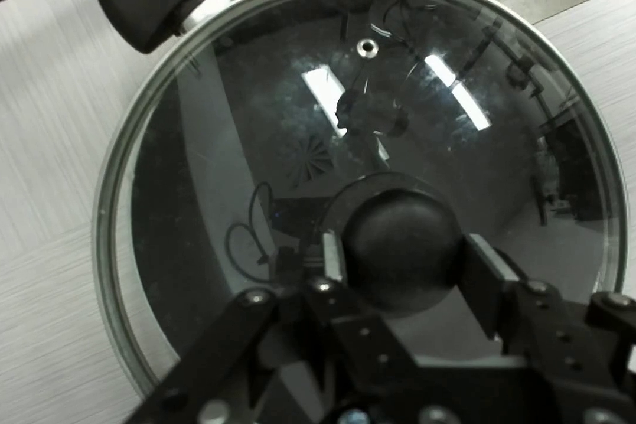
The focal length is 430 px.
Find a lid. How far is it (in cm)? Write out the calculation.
Pixel: (320, 102)
Opposite edges: (95, 215), (595, 110)
Size in the image = sqrt((595 - 95)^2 + (215 - 110)^2) = 511 px
Actual size: about 25.7 cm
Depth = focal length * actual size / size in the image = 430 * 25.7 / 511 = 21.6 cm
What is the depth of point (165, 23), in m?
0.214
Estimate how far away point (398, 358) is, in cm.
9.0
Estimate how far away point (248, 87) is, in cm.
21.0
